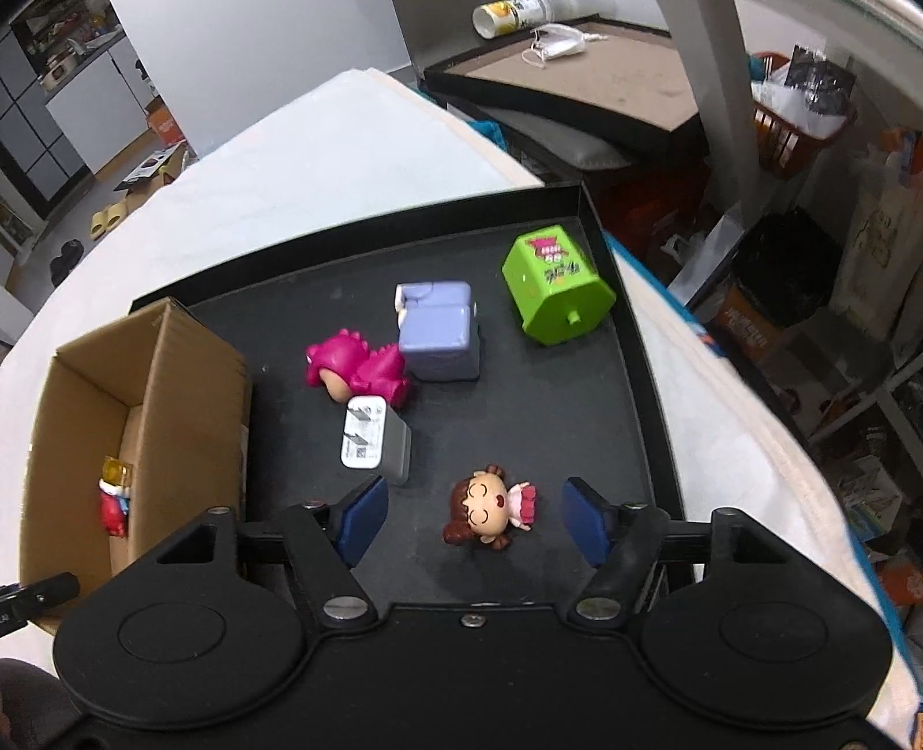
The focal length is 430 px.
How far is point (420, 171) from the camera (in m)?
0.365
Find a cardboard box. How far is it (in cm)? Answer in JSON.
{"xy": [152, 392], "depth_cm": 17.2}
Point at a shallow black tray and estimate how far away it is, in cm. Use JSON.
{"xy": [552, 415], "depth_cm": 24.9}
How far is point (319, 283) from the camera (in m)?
0.317
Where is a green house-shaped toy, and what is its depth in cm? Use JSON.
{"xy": [562, 297], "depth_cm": 22.8}
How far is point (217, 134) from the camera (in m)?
1.147
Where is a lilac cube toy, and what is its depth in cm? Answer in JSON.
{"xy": [437, 313], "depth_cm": 23.7}
